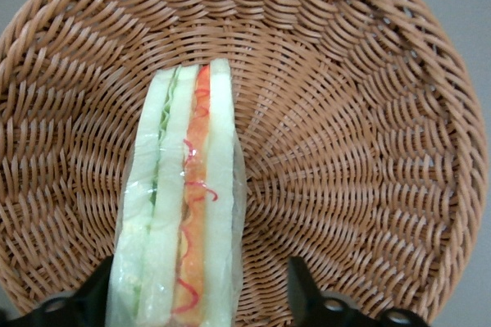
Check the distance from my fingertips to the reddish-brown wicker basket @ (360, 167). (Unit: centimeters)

12.1 centimetres

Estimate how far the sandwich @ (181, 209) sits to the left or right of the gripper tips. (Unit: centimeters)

0.9 centimetres left

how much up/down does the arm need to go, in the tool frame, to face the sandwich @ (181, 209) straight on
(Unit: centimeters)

3.7 centimetres up

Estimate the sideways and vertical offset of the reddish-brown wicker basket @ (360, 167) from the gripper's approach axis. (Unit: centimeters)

9.9 centimetres right, then 4.1 centimetres up

